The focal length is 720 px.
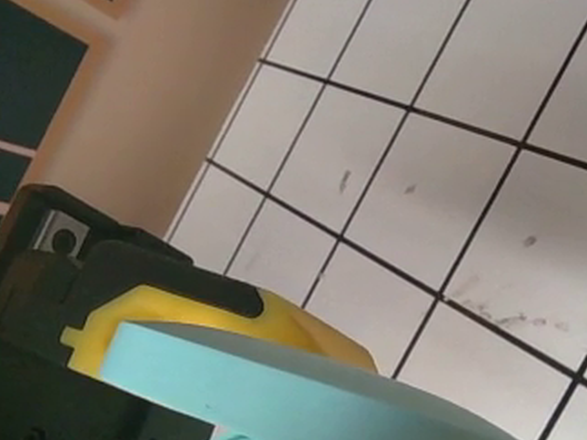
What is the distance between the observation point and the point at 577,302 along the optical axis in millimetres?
353

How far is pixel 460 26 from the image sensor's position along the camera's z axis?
0.484 m

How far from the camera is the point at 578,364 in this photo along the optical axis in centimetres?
34.1

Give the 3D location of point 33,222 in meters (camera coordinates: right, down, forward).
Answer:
(-0.058, 0.001, 0.164)

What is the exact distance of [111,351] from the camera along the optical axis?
0.309ft

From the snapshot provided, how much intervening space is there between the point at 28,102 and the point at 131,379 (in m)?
0.599

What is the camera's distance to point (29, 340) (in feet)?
0.456

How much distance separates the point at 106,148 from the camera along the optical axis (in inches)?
26.81

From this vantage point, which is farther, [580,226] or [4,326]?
[580,226]

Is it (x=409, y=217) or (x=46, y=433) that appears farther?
(x=409, y=217)

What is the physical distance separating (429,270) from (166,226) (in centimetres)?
31.1

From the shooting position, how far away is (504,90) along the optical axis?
437 millimetres

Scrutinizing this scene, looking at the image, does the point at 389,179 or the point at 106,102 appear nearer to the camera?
the point at 389,179

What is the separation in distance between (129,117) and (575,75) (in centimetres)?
41.9

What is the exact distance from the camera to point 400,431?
7.0 cm

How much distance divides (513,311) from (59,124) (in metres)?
0.447

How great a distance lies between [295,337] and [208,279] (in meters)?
0.020

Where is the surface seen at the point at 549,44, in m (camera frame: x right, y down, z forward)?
(0.153, -0.104, 0.424)

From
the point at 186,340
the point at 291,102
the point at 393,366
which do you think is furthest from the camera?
the point at 291,102

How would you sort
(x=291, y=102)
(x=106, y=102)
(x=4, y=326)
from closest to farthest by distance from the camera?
(x=4, y=326) → (x=291, y=102) → (x=106, y=102)

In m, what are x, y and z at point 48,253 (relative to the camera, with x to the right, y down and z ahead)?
(-0.049, 0.007, 0.148)

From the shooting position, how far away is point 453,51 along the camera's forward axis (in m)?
0.480

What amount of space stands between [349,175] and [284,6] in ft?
0.723
